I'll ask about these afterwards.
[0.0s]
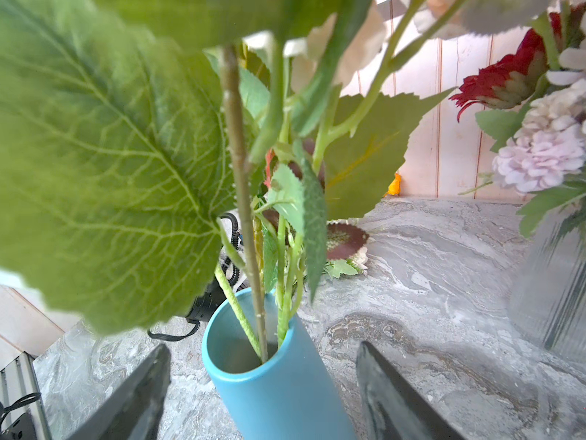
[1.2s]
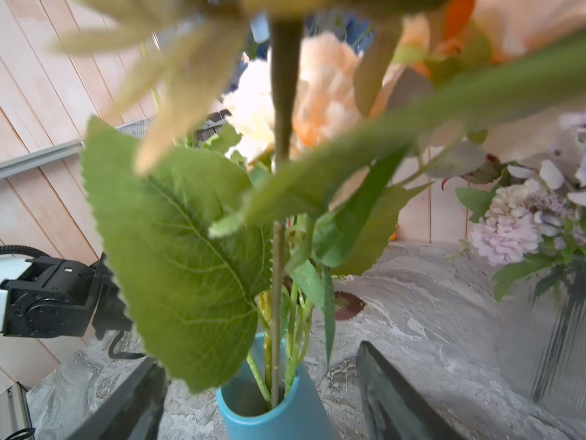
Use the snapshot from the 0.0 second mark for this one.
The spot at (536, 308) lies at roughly 0.31 m from the camera.
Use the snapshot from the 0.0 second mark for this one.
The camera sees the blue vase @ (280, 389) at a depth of 0.15 m.
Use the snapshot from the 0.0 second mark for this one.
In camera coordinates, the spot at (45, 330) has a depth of 0.56 m.
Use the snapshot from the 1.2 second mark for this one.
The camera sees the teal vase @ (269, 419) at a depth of 0.16 m.
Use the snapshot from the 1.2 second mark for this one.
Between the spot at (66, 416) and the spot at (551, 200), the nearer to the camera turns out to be the spot at (551, 200).
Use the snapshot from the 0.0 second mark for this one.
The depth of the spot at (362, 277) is 0.45 m.
